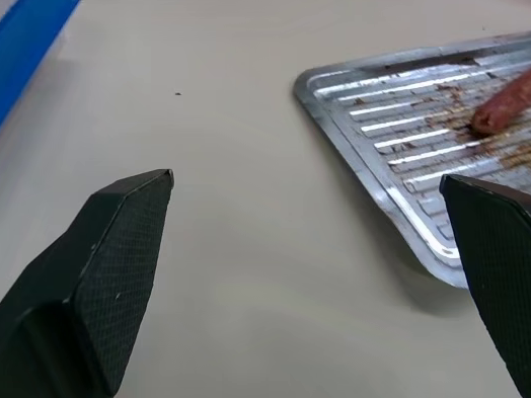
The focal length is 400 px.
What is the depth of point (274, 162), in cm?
18.8
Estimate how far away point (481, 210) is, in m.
0.083
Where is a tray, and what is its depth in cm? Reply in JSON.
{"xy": [394, 111], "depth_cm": 21.7}
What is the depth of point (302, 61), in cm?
24.2
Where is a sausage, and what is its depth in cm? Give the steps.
Pixel: (522, 93)
Edges: (511, 81), (529, 106)
Size in pixels = √((529 - 511)² + (106 - 81)²) = 31 px
Real size ≈ 1.8 cm
Distance = focal length × real size / size in pixels = 400 × 1.8 / 31 = 23.2 cm
